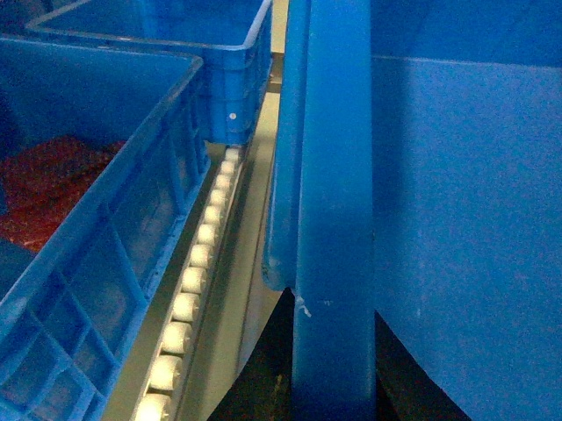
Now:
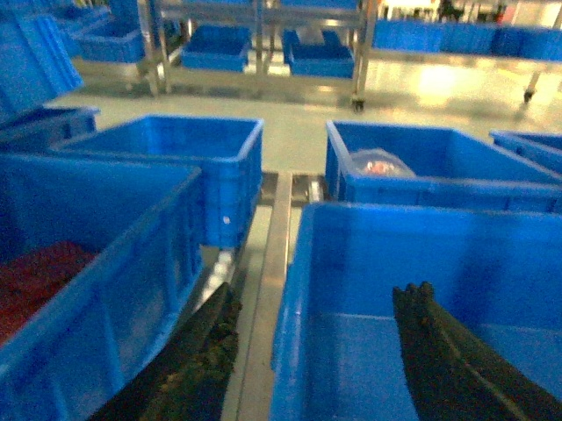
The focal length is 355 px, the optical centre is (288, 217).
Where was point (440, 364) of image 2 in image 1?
on the gripper
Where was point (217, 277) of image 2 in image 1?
[224, 177]
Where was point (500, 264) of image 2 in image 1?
hidden
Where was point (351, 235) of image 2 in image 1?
hidden
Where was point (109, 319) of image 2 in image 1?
[118, 236]
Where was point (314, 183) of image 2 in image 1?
hidden
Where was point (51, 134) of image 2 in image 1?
[27, 0]
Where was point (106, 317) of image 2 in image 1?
[115, 234]
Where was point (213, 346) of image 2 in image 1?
on the gripper
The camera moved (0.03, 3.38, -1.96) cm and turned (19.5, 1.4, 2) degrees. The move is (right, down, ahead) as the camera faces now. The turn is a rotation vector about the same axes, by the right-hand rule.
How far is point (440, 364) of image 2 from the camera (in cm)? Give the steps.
In image 1: it moves with the camera, so can't triangulate
Depth ≈ 7.7 cm
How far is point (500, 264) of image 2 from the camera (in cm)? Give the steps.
In image 1: hidden, so can't triangulate
Depth ≈ 43.2 cm
